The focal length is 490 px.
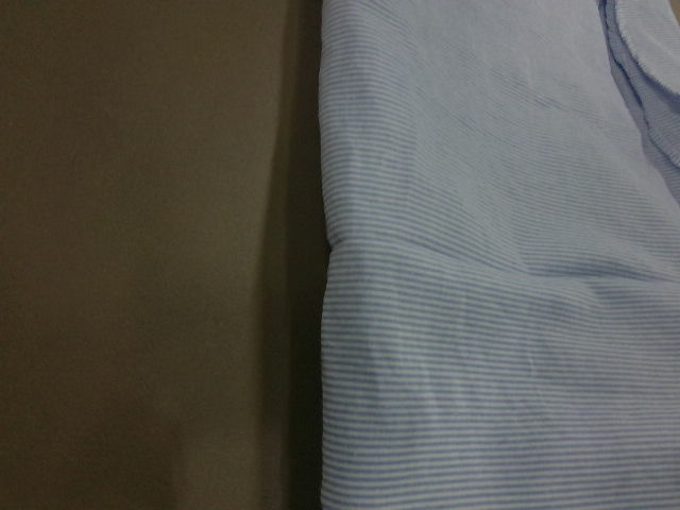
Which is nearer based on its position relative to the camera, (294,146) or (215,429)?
(215,429)

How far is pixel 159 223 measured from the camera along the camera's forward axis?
165mm

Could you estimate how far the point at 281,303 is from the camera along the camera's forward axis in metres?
0.183

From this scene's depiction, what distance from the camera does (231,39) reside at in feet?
0.647

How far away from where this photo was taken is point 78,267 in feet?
0.489

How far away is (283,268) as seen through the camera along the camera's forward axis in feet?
0.611

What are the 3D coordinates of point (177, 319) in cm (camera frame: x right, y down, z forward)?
(-5.3, 2.0, 16.2)

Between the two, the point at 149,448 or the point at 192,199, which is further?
the point at 192,199

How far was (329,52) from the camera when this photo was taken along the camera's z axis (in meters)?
0.209

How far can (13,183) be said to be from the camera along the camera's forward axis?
0.476ft

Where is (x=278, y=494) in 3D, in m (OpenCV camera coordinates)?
(-0.021, 0.080, 0.168)

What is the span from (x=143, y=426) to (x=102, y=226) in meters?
0.063

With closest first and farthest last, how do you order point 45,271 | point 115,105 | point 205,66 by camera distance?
point 45,271, point 115,105, point 205,66

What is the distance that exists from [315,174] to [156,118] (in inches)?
2.50

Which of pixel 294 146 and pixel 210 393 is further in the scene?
pixel 294 146

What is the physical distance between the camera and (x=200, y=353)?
16.3 centimetres

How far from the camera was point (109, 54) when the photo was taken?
17.0 cm

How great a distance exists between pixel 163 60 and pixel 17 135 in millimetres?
57

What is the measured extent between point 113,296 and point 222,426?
0.179ft

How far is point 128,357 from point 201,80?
10.4cm

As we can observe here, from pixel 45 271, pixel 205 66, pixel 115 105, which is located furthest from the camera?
pixel 205 66

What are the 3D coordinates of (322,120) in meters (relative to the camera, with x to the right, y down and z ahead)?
(-0.007, -0.056, 0.200)

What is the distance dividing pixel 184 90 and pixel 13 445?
12.6 cm
